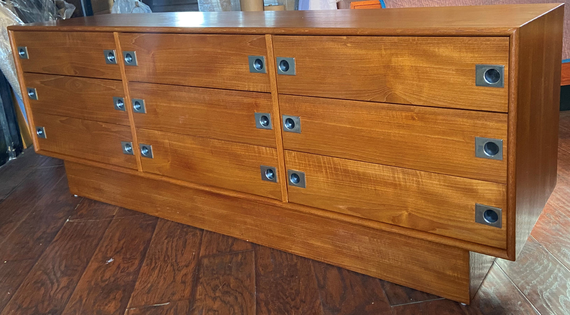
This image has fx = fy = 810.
- From end to end, how long is the drawer front at (394,70)? [feet] Answer in JSON.
- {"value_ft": 2.0}
- I'd like the real length of the wood grain top, please. [feet] Answer in JSON.
- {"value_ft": 5.1}
- How far is the drawer front at (394,70) from me, looking through this camera? [feet] Answer in JSON.
- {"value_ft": 6.8}
